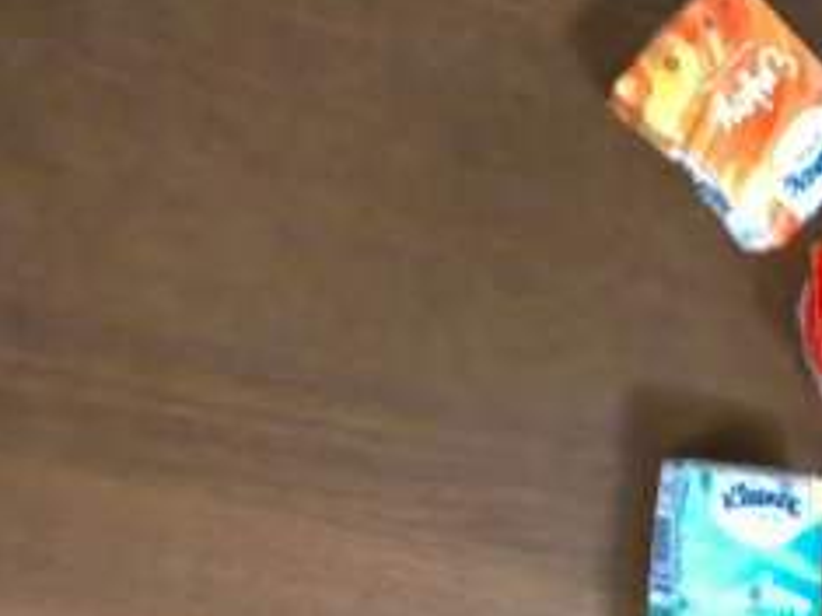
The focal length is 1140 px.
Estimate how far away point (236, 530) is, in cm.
36.5
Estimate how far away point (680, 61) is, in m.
0.347
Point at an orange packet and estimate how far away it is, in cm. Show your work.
Location: (729, 96)
Endpoints: (685, 172), (809, 53)
Span in pixels = √((809 − 685)² + (172 − 53)²) = 172 px
Real span ≈ 5.3 cm
Distance from the camera = focal length × real span / span in pixels = 1140 × 5.3 / 172 = 35.1 cm
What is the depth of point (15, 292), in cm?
34.5
